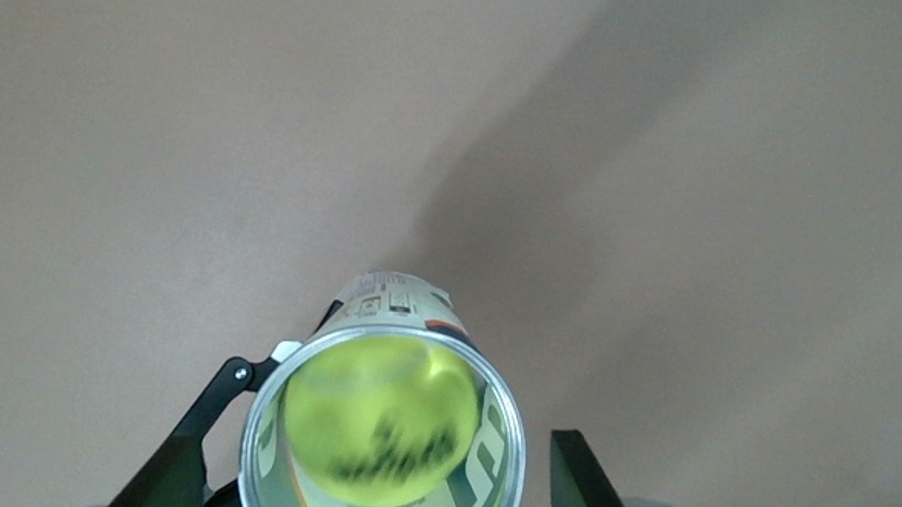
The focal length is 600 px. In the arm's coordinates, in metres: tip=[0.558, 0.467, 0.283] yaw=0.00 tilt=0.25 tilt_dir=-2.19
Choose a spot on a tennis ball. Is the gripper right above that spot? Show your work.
Tennis ball: pixel (378, 409)
Where the gripper would land: (403, 355)
Error right in the image ~ -0.008 m
Error up in the image ~ -0.018 m
Image right, in the arm's axes = (cos(yaw), sin(yaw)) = (cos(0.00), sin(0.00)) = (1.000, 0.000)
Image up, in the arm's axes = (-sin(yaw), cos(yaw)) = (0.000, 1.000)
Move = error right * image right + error up * image up = -0.008 * (1.000, 0.000) + (-0.018) * (0.000, 1.000) = (-0.008, -0.018) m
New position = tip + move = (0.558, 0.467) + (-0.008, -0.018) = (0.550, 0.449) m
Length of the move = sqrt((-0.008)**2 + (-0.018)**2) = 0.01970 m
Lined up (within 0.02 m)? 0.01970 < 0.02, so yes
